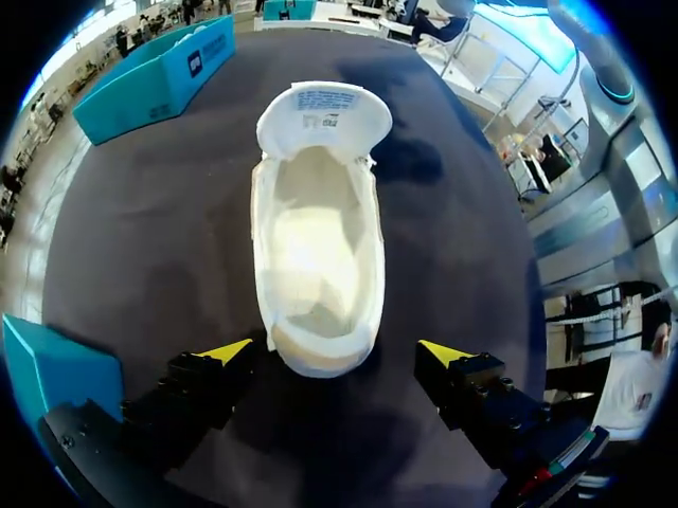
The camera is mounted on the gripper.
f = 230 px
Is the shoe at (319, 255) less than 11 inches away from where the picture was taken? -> yes
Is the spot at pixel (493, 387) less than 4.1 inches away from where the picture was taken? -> yes
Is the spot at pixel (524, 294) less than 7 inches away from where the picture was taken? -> no
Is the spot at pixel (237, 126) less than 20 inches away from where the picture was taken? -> yes
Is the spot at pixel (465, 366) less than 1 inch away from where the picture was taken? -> no
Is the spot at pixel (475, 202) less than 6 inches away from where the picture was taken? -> no
